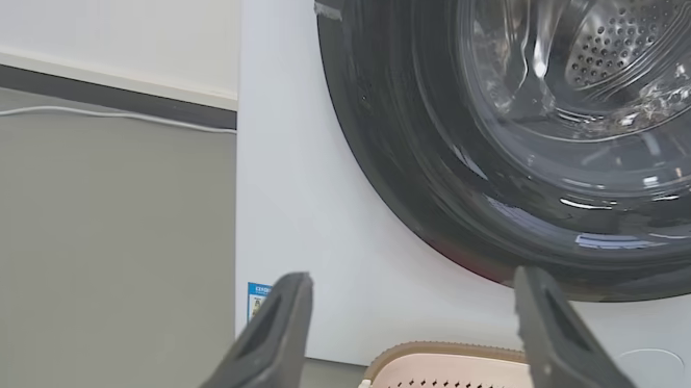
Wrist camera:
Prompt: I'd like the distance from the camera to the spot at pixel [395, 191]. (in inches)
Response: 16.4 inches

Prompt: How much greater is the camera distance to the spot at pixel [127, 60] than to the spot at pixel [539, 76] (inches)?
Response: 27.4 inches

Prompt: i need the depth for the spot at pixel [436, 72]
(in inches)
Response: 14.7 inches

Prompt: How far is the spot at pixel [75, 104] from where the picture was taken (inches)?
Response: 43.4 inches

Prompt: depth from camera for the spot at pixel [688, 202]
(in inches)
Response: 15.4 inches

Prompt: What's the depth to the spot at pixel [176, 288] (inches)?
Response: 27.0 inches

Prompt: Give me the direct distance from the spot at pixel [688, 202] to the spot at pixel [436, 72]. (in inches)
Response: 9.5 inches

